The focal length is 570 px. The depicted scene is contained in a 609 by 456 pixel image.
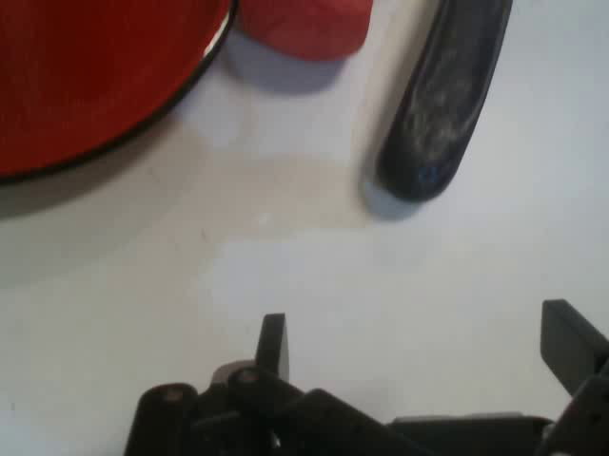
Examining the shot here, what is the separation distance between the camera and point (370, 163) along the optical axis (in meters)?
0.31

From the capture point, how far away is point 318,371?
29.3cm

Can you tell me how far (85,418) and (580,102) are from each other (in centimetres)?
31.7

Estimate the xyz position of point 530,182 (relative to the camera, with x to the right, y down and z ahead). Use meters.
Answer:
(0.127, -0.025, 0.327)

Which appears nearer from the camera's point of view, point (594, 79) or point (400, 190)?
point (400, 190)

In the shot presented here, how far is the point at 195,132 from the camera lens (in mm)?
297

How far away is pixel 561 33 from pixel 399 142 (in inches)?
5.36

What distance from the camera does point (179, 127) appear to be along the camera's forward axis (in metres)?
0.30

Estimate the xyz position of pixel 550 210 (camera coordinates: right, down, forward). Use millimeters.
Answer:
(138, -10, 327)

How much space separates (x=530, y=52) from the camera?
337 mm

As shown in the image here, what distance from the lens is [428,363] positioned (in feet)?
1.00

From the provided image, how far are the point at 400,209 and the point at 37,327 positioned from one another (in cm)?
19.0

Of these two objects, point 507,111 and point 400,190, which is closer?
point 400,190

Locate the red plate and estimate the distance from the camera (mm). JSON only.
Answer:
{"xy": [87, 80], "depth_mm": 273}

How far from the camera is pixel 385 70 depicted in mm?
320

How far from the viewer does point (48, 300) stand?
0.904 ft

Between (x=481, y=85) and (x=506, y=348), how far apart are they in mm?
140
